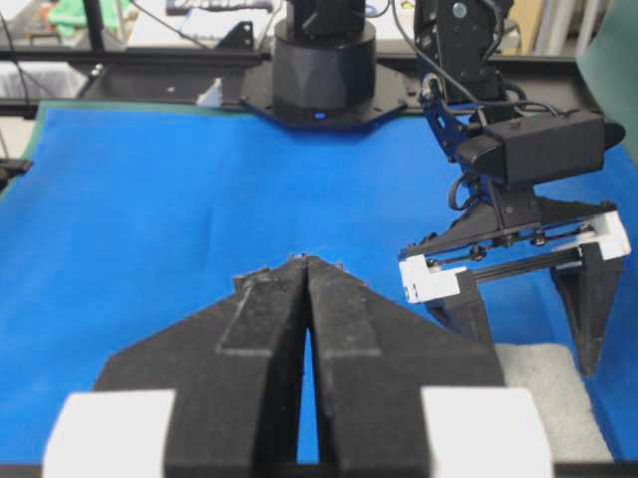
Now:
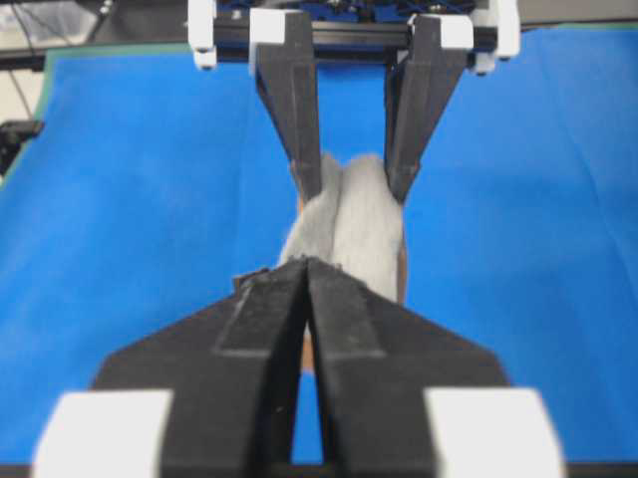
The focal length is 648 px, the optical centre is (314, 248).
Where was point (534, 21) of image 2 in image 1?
hidden
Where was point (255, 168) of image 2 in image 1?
[225, 210]
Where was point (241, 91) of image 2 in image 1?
[216, 146]
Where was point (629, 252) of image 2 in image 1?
[546, 292]
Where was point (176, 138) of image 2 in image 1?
[155, 181]
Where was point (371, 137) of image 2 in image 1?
[329, 190]
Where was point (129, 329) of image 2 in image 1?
[100, 336]
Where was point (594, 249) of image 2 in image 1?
[517, 288]
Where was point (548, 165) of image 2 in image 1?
hidden
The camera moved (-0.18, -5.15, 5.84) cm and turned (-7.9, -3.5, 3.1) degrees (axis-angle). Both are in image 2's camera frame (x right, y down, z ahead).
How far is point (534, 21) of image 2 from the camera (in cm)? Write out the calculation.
Match in image 1: hidden, so can't triangulate
Depth by eye ≈ 70.8 cm
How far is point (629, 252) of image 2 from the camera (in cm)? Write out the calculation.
Match in image 1: (546, 292)
Lens distortion: small
Corrected for the turn = (546, 292) rotated by (7.9, 3.5, -3.1) degrees = (592, 188)
Parallax in y = 188 − 252 = -64 px
Pixels from centre = 188 − 248 = -60 px
Depth = (focal length × move down − pixels from centre × move ahead) ÷ parallax = (648 × (-5.15) − (-60) × 5.84) ÷ (-64) = (-3337.2 − (-350.4)) ÷ (-64) = -2986.8 ÷ (-64) = 46.7 cm
